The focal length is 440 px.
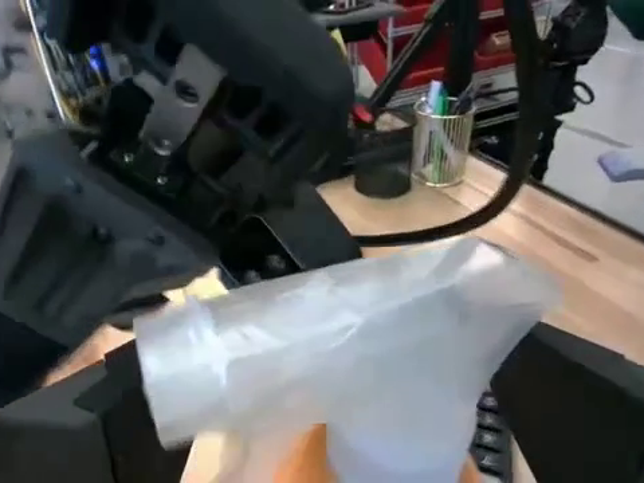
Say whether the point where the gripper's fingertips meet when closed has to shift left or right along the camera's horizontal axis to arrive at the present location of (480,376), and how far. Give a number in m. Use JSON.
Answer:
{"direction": "right", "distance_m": 0.022}

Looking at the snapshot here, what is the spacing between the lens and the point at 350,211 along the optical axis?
60.5cm

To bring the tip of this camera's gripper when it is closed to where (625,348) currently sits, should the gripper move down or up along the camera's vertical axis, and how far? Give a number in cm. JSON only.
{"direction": "down", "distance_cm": 7.2}

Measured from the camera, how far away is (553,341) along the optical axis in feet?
0.270

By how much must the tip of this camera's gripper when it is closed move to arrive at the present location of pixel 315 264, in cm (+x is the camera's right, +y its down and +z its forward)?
(-0.9, -1.1, 6.3)

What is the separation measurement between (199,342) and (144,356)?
0.010 meters

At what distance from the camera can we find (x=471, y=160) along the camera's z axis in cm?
71.0

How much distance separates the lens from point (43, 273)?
115mm

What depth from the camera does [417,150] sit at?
2.084 ft

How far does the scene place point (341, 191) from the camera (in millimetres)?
654

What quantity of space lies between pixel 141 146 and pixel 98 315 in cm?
5.0

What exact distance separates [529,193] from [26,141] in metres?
0.613

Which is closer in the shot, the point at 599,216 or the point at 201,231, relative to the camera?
the point at 201,231

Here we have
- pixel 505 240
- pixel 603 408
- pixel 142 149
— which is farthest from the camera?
pixel 505 240

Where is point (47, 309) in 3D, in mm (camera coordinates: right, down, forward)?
(-75, 18, 115)

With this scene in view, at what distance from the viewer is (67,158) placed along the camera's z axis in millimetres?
113

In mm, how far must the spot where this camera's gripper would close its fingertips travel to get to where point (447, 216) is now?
495

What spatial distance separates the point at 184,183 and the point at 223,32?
0.049 m

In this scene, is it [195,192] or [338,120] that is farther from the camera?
[195,192]

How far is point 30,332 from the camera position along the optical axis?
11.3 centimetres

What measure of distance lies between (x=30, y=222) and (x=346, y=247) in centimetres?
11.5

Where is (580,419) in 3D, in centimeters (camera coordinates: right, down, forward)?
(4.3, 2.9, 7.2)

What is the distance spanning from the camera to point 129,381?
66mm

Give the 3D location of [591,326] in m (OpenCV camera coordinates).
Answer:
(0.246, 0.078, 0.401)

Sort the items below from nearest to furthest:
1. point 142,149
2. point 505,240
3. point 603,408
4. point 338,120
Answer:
point 603,408 → point 338,120 → point 142,149 → point 505,240

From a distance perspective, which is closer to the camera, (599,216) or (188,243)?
(188,243)
